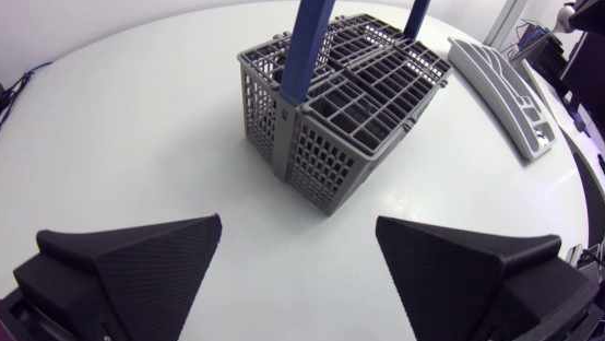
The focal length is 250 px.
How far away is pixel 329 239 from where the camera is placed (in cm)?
24.8

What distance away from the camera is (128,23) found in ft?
1.351

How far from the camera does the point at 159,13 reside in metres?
0.439

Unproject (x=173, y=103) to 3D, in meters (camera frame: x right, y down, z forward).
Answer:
(-0.186, -0.095, 0.312)

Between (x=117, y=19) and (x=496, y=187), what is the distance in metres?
0.864

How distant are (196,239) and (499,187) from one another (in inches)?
17.48

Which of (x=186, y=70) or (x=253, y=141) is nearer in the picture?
(x=253, y=141)

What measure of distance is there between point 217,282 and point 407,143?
0.986 ft

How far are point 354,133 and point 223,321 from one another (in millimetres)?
199

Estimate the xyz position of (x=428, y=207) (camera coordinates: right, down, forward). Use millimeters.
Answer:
(160, 48, 284)

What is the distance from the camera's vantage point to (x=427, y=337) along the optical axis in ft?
0.198

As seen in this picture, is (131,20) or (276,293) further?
(131,20)

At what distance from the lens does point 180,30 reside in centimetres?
41.6

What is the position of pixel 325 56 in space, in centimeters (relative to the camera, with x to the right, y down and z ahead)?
(2.2, -10.5, 21.0)

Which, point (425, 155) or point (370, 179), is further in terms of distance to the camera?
point (425, 155)

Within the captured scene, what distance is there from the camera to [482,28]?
90.0 centimetres

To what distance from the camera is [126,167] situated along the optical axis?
0.250 m

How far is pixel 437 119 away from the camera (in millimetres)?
375

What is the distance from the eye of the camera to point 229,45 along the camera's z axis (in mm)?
399

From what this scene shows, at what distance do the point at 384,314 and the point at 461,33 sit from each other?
3.168 feet

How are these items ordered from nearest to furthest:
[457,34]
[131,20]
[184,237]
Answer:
[184,237]
[131,20]
[457,34]

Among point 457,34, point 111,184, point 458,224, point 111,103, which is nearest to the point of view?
point 111,184

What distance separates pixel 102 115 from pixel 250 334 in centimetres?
36.3
